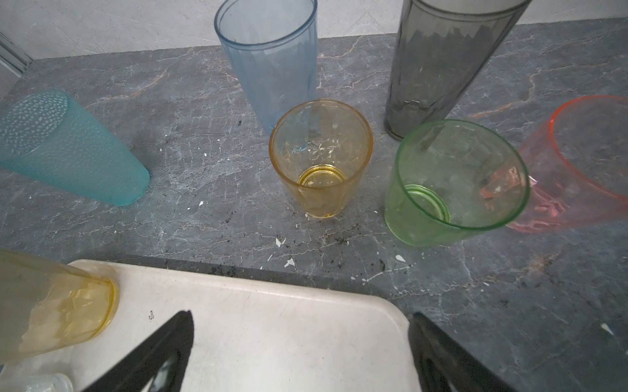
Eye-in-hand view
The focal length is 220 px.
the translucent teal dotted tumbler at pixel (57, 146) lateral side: Left
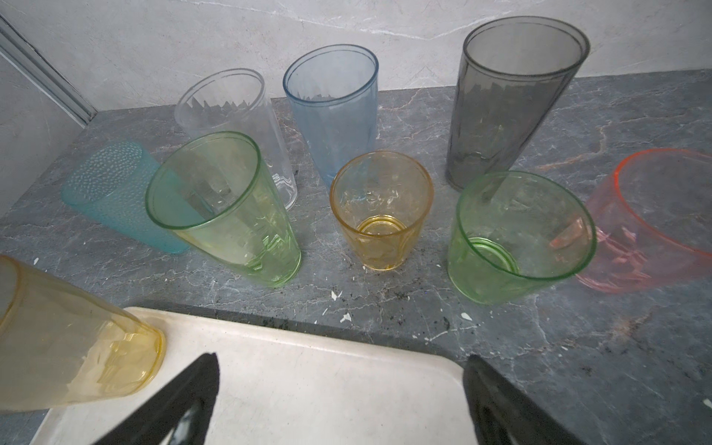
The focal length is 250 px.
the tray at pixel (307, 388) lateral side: Left
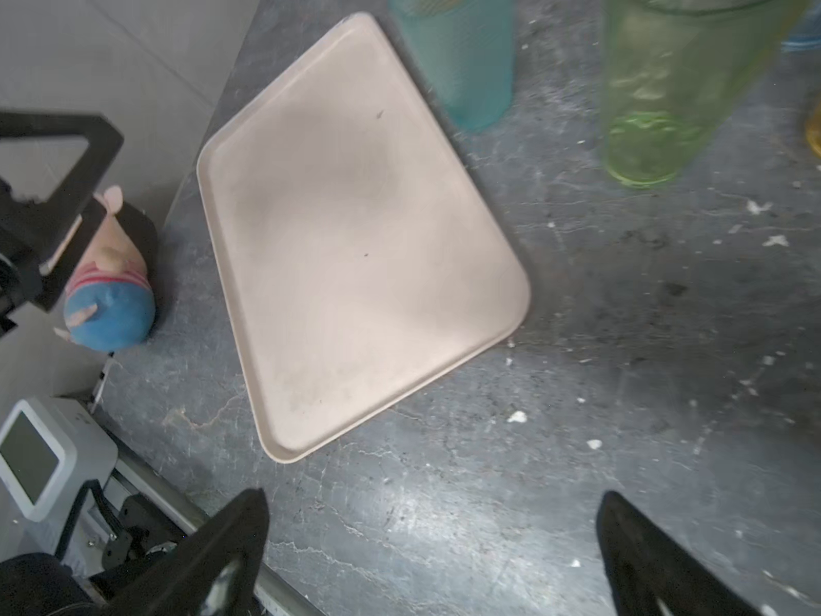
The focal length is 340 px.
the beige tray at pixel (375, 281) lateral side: Left
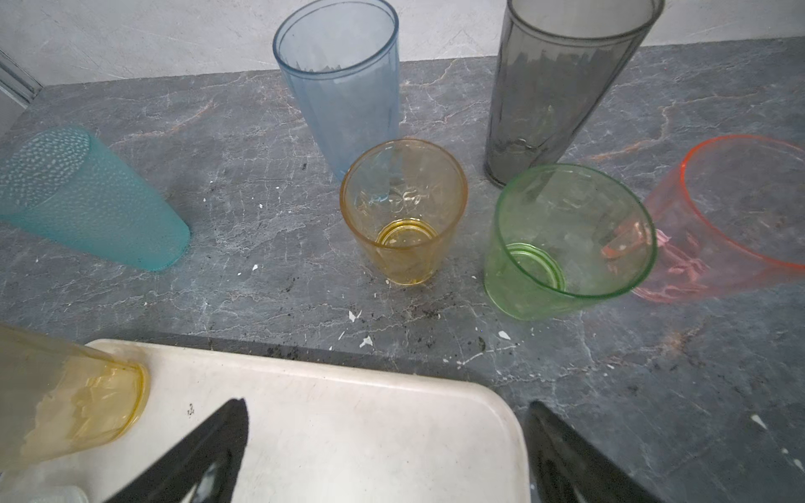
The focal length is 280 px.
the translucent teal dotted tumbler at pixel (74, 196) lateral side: Left
